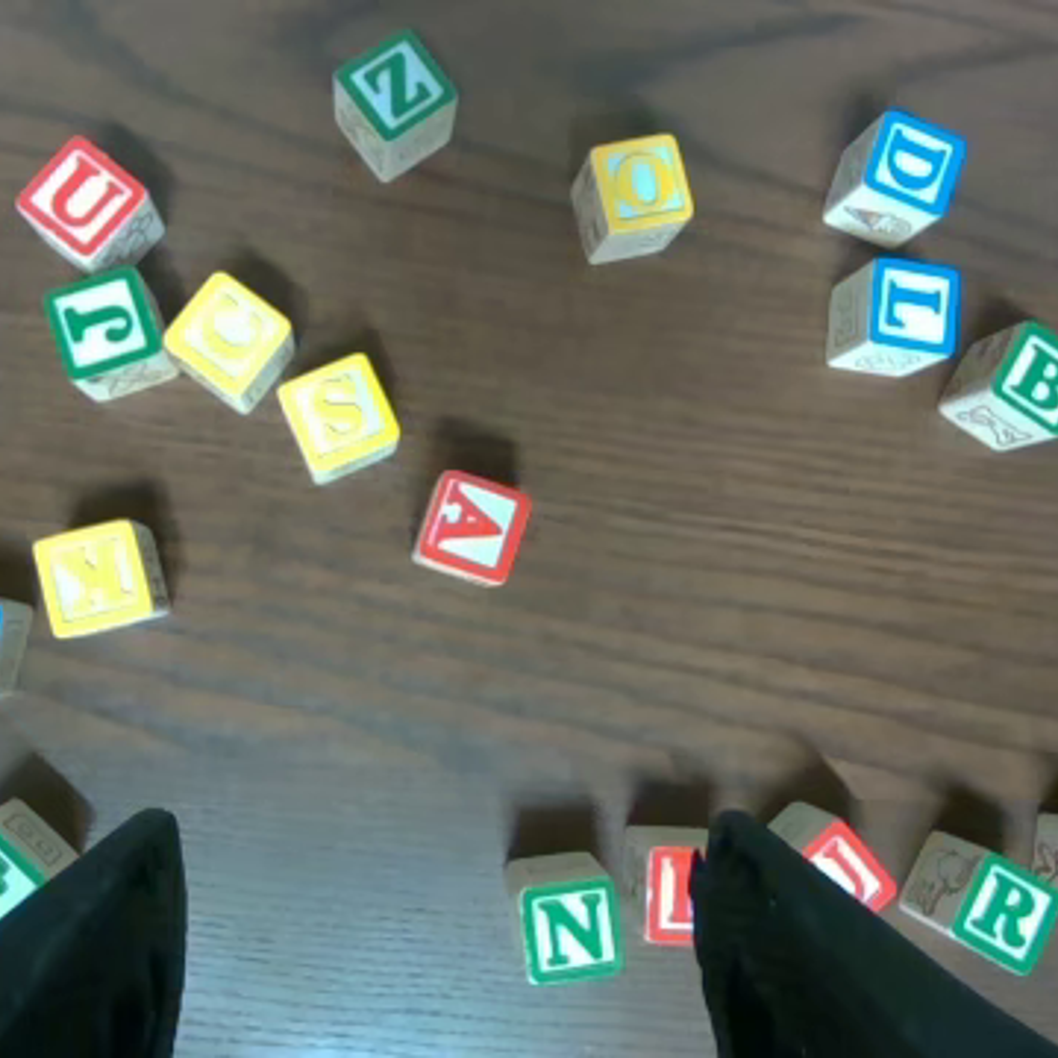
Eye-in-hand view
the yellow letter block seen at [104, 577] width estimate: 3.5cm.
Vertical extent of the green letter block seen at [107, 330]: 3.1cm.
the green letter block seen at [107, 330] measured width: 3.1cm.
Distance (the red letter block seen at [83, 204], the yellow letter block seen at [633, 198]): 17.4cm.
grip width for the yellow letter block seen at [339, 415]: 3.0cm.
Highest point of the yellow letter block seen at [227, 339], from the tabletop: 3.0cm.
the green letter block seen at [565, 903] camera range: 28.9cm.
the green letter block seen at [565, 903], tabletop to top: 3.1cm.
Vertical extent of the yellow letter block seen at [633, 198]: 3.0cm.
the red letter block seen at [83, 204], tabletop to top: 3.0cm.
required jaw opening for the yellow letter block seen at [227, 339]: 3.4cm.
